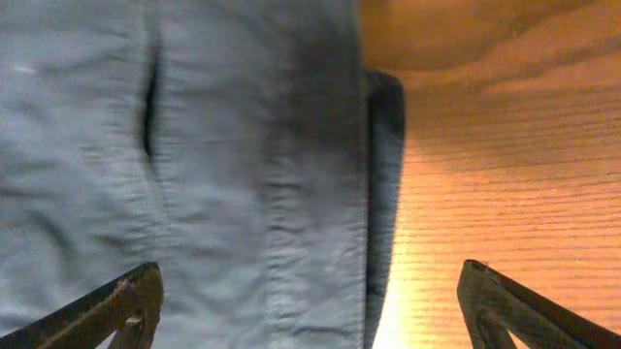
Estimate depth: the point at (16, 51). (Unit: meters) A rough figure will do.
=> 0.19 meters
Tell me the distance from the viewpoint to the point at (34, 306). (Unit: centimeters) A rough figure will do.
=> 22 centimeters
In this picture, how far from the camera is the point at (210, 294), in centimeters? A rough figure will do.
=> 19 centimeters
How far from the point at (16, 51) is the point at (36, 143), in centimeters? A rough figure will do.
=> 6 centimeters
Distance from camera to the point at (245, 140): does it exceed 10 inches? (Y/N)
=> N
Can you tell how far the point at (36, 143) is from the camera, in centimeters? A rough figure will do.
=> 20 centimeters
